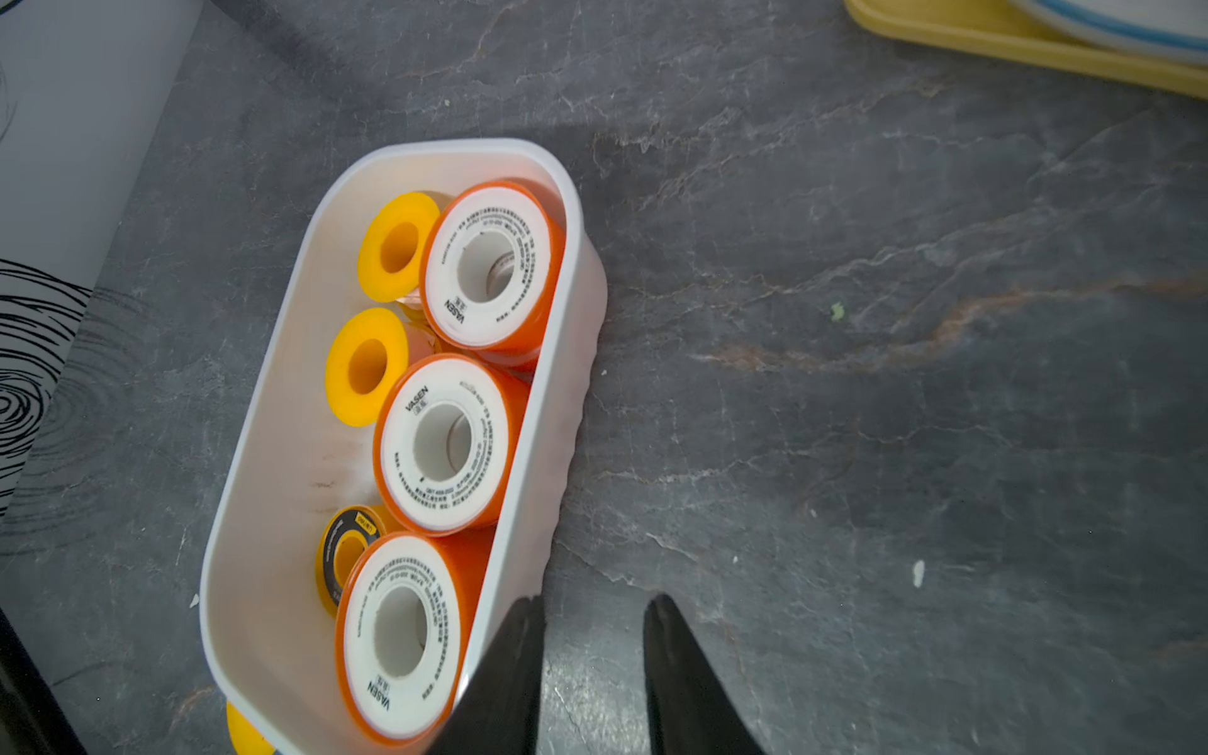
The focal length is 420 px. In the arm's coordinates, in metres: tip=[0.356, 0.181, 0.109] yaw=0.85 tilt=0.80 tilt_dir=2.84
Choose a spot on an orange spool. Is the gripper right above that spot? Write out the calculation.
Orange spool: at (497, 242)
Spot straight below the gripper: (682, 557)
Error right in the image ≈ -0.068 m
Error up in the image ≈ 0.129 m
Image right, in the arm's axes = (cos(yaw), sin(yaw)) = (cos(0.85), sin(0.85)) = (0.660, 0.751)
Image up, in the arm's axes = (-sin(yaw), cos(yaw)) = (-0.751, 0.660)
Move = error right × image right + error up × image up = -0.068 × (0.660, 0.751) + 0.129 × (-0.751, 0.660) = (-0.142, 0.034) m
Goal = tip + move = (0.356, 0.181) + (-0.142, 0.034) = (0.214, 0.215) m
Distance to move = √((-0.142)² + 0.034²) = 0.146 m
Lined up (within 0.02 m)? 0.146 ≥ 0.02, so no
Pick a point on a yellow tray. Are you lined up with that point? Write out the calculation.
Yellow tray: at (983, 27)
Spot straight below the gripper: (682, 557)
Error right in the image ≈ 0.132 m
Error up in the image ≈ 0.193 m
Image right, in the arm's axes = (cos(yaw), sin(yaw)) = (cos(0.85), sin(0.85)) = (0.660, 0.751)
Image up, in the arm's axes = (-sin(yaw), cos(yaw)) = (-0.751, 0.660)
Move = error right × image right + error up × image up = 0.132 × (0.660, 0.751) + 0.193 × (-0.751, 0.660) = (-0.058, 0.227) m
Goal = tip + move = (0.356, 0.181) + (-0.058, 0.227) = (0.298, 0.408) m
Distance to move = √((-0.058)² + 0.227²) = 0.234 m
Lined up (within 0.02 m)? 0.234 ≥ 0.02, so no
